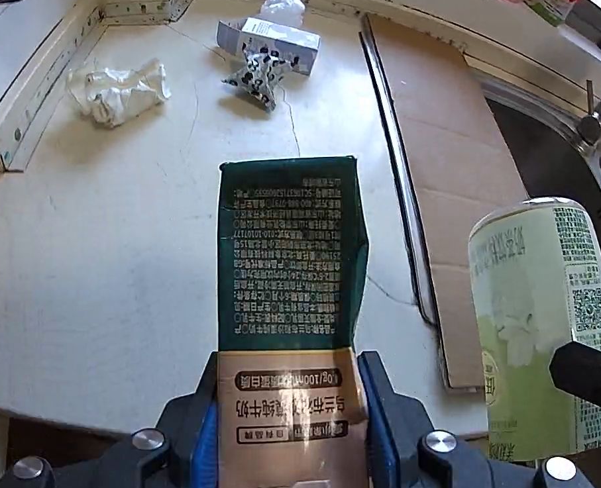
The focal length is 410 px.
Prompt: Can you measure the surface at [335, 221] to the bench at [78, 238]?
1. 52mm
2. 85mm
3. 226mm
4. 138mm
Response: 3.

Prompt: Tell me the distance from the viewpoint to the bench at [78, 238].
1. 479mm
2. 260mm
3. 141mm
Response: 2.

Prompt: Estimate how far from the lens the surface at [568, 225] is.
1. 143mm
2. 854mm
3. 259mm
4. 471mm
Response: 1.

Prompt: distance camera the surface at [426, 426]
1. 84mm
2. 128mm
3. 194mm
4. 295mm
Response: 1.

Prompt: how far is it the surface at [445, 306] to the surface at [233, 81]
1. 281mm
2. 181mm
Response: 1.

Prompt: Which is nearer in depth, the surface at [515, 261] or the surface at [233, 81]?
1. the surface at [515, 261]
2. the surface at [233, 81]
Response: 1.

